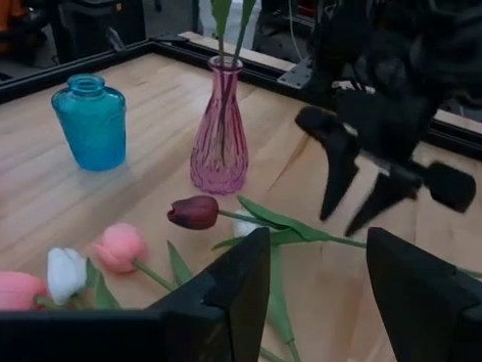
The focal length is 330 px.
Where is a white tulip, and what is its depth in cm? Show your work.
Pixel: (67, 276)
Opposite edges: (66, 249), (66, 302)
Size in pixels = 302 − 249 = 53 px
Actual size ≈ 4.0 cm
Depth = focal length × actual size ÷ size in pixels = 330 × 4.0 ÷ 53 = 24.9 cm
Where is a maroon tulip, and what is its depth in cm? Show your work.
Pixel: (192, 214)
Opposite edges: (167, 212), (218, 212)
Size in pixels = 218 − 167 = 51 px
Actual size ≈ 4.7 cm
Depth = focal length × actual size ÷ size in pixels = 330 × 4.7 ÷ 51 = 30.4 cm
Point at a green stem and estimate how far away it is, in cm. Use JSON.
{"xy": [142, 267], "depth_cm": 29.3}
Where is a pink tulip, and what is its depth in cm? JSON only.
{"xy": [122, 249], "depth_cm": 28.3}
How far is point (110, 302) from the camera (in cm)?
24.1
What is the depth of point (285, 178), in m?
0.440
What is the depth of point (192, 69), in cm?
66.7
